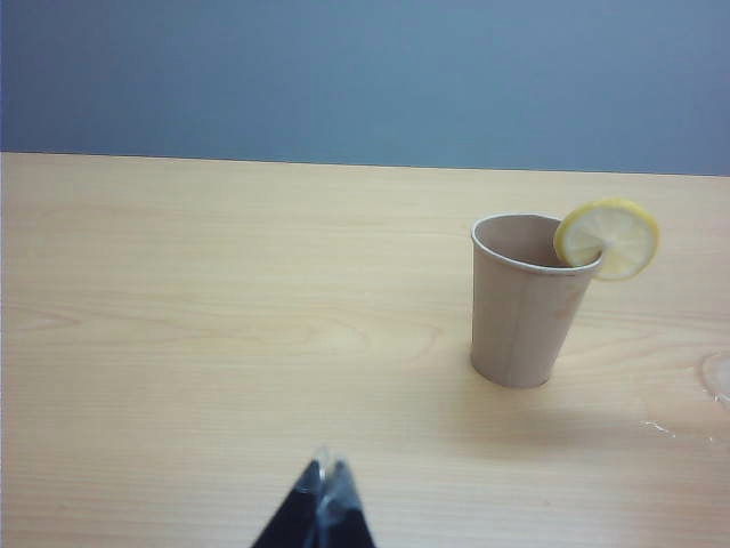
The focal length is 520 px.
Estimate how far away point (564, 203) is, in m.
0.606
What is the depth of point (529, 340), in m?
0.307
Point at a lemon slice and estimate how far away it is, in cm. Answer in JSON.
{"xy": [614, 227], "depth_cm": 28.9}
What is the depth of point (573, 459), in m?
0.284
